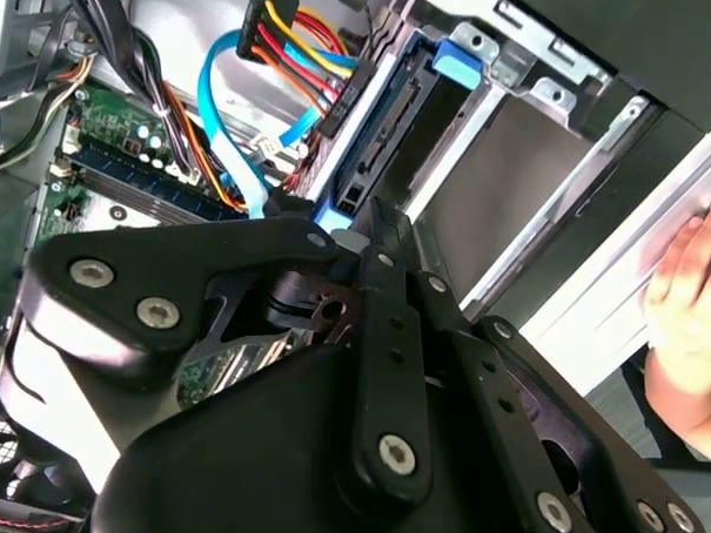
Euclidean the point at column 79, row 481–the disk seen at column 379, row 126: 12.4 inches
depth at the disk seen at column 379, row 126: 7.0 inches
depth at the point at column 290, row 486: 2.4 inches
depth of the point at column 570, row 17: 5.4 inches
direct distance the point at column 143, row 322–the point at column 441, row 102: 5.4 inches
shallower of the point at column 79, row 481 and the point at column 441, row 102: The point at column 441, row 102
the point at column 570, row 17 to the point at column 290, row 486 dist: 5.8 inches
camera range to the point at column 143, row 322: 2.7 inches
